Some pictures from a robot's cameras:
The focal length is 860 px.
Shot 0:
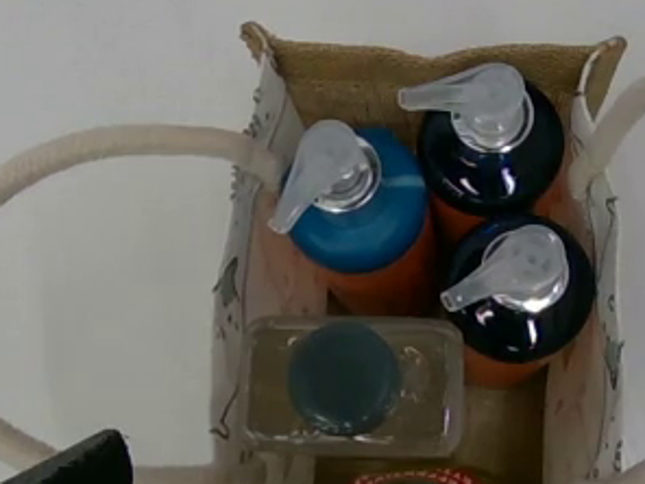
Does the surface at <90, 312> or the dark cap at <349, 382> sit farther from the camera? The surface at <90, 312>.
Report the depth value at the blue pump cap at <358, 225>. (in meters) 0.311 meters.
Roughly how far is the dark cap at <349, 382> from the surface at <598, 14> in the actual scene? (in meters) 0.309 meters.
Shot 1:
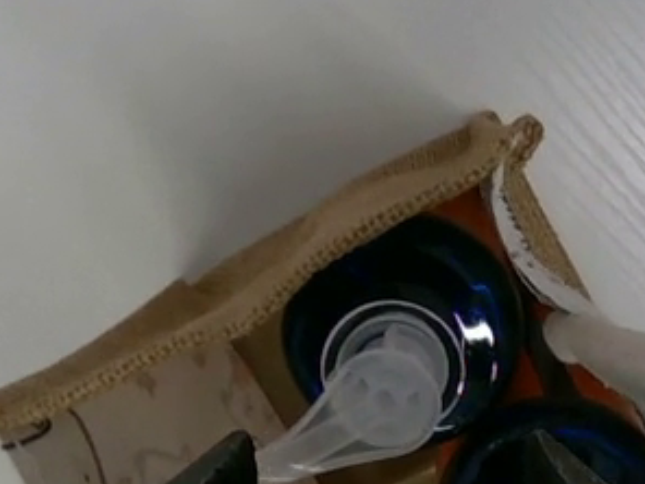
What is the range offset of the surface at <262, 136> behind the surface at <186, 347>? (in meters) 0.135 meters.
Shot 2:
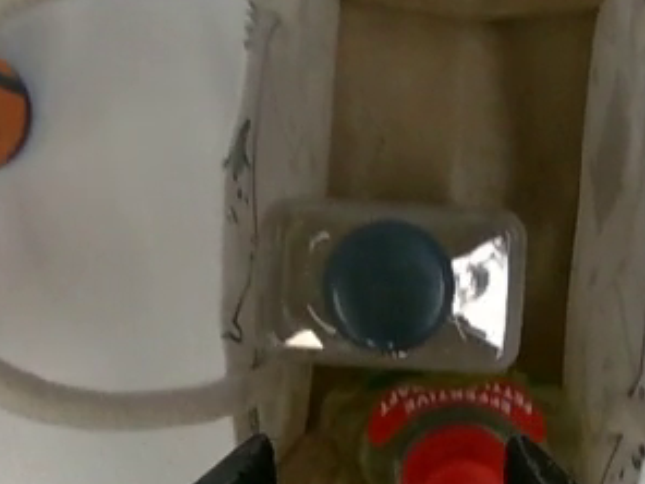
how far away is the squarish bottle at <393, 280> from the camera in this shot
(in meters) 0.218 meters.
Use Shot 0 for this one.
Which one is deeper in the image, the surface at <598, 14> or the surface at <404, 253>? The surface at <598, 14>.
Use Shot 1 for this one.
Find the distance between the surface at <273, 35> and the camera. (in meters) 0.322 meters.
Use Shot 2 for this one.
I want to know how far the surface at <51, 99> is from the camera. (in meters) 0.418 meters.
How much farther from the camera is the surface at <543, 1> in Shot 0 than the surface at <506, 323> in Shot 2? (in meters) 0.249 meters.
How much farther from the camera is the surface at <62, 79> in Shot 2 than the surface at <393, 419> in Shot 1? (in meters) 0.268 meters.
